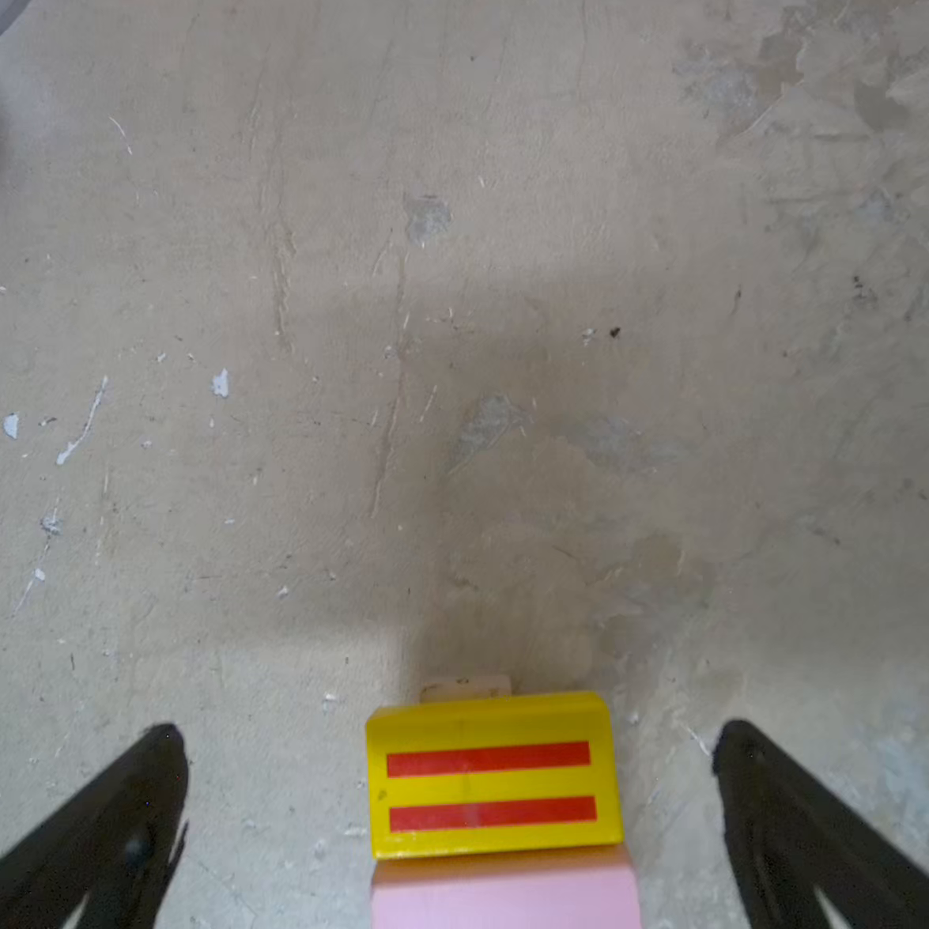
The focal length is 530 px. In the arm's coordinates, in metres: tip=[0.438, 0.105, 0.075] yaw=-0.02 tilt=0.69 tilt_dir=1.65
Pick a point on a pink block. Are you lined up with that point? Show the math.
Pink block: at (541, 887)
Where the gripper would land if it went straight down: (452, 710)
Gap right in the picture ≈ 0.019 m
Gap up in the picture ≈ -0.034 m
Picture right, in the arm's axes = (cos(yaw), sin(yaw)) = (cos(-0.02), sin(-0.02)) = (1.000, -0.020)
Picture up, in the arm's axes = (-sin(yaw), cos(yaw)) = (0.020, 1.000)
Move = gap right · picture right + gap up · picture up = 0.019 · (1.000, -0.020) + (-0.034) · (0.020, 1.000) = (0.018, -0.034) m
Target = tip + move = (0.438, 0.105) + (0.018, -0.034) = (0.456, 0.071) m
Distance to move = √(0.018² + (-0.034)²) = 0.038 m
Lined up (within 0.02 m)? 0.038 ≥ 0.02, so no
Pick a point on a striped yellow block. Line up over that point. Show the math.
Striped yellow block: at (493, 776)
Where the gripper would land if it went straight down: (452, 710)
Gap right in the picture ≈ 0.009 m
Gap up in the picture ≈ -0.013 m
Picture right, in the arm's axes = (cos(yaw), sin(yaw)) = (cos(-0.02), sin(-0.02)) = (1.000, -0.020)
Picture up, in the arm's axes = (-sin(yaw), cos(yaw)) = (0.020, 1.000)
Move = gap right · picture right + gap up · picture up = 0.009 · (1.000, -0.020) + (-0.013) · (0.020, 1.000) = (0.009, -0.013) m
Target = tip + move = (0.438, 0.105) + (0.009, -0.013) = (0.447, 0.092) m
Distance to move = √(0.009² + (-0.013)²) = 0.016 m
Lined up already (within 0.02 m)? 0.016 < 0.02, so yes
